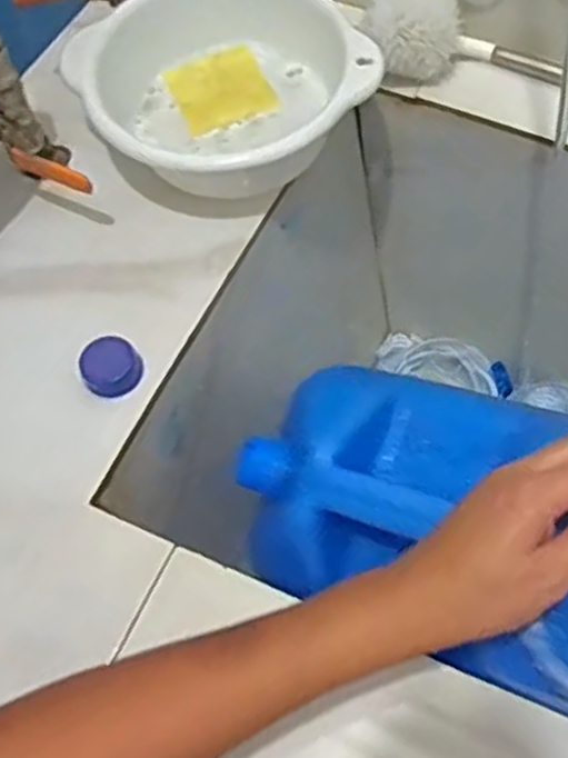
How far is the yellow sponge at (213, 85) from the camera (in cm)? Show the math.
Edges: (175, 106), (264, 75)
Physical span: about 7.7 cm
Apparent span = sqrt((264 - 175)^2 + (106 - 75)^2) = 94 px
Focal length: about 820 px
Distance from the camera = focal length * physical span / apparent span = 820 * 7.7 / 94 = 67.2 cm
